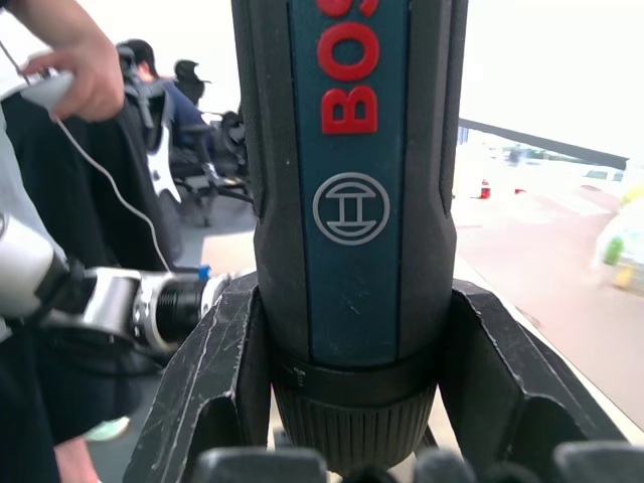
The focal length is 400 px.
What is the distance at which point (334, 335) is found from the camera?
68 mm

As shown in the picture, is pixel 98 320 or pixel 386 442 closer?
pixel 386 442

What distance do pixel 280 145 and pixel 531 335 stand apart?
0.051 metres

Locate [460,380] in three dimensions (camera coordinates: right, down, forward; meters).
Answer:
(0.026, 0.027, 0.074)

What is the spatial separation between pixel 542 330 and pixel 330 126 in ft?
1.478

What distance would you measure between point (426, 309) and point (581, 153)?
0.951m

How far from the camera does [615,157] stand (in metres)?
0.785

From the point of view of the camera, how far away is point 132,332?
316 millimetres

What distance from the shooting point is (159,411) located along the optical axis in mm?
56

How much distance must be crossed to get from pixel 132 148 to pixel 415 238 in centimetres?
91.6

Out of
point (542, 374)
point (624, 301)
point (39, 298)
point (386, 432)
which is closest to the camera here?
point (542, 374)

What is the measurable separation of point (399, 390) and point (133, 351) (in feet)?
1.039

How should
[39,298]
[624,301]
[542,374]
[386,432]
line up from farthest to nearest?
[624,301] > [39,298] > [386,432] > [542,374]

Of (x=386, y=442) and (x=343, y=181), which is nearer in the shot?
(x=343, y=181)

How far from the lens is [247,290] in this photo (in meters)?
0.077

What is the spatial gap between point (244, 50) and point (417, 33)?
2.6 cm

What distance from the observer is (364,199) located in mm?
61

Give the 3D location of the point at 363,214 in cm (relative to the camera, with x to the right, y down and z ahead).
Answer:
(0.6, -0.3, 6.1)

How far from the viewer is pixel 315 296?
6.6 cm

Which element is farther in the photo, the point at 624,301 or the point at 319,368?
the point at 624,301

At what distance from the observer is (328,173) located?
6.0cm

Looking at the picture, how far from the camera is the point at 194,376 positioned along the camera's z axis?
0.059 metres

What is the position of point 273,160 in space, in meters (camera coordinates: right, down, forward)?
(-0.008, -0.012, 0.061)
